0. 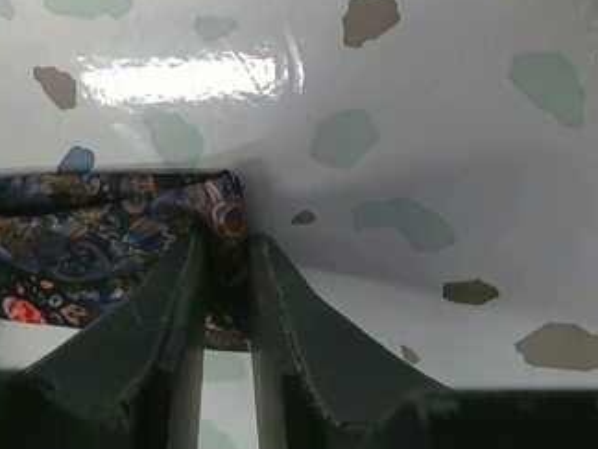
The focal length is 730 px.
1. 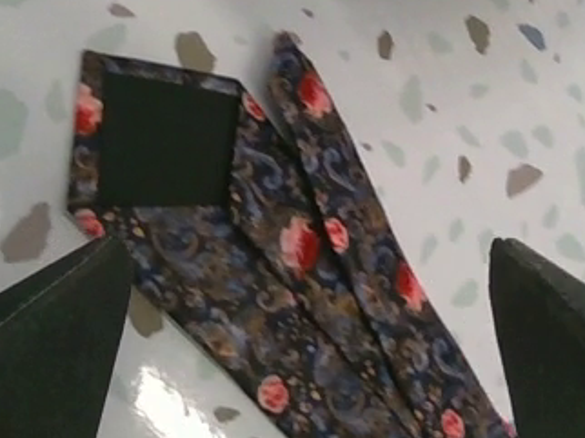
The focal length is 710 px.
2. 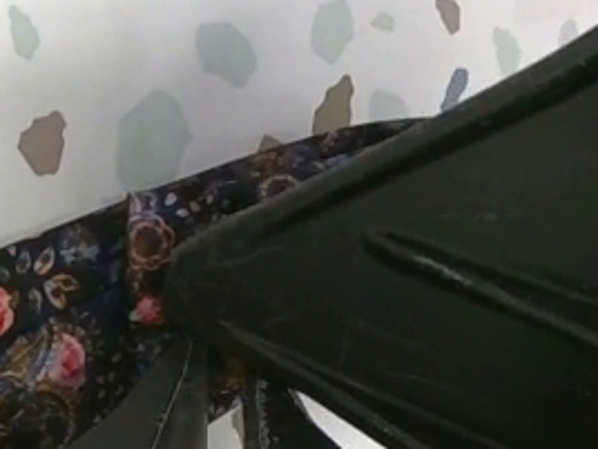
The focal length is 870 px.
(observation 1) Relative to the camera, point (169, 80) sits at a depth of 0.25 m.
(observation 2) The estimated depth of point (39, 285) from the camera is 0.14 m.
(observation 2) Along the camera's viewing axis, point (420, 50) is 0.22 m out.
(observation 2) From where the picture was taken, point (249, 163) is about 0.17 m away.
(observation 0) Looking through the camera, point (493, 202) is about 0.14 m away.
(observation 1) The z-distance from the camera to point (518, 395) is 0.13 m.
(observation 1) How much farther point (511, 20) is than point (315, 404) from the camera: 0.09 m.
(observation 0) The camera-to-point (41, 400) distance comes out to 0.04 m.
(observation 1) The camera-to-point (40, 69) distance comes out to 0.24 m.
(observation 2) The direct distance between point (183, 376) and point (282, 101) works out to 0.08 m.
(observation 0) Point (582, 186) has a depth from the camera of 0.13 m.
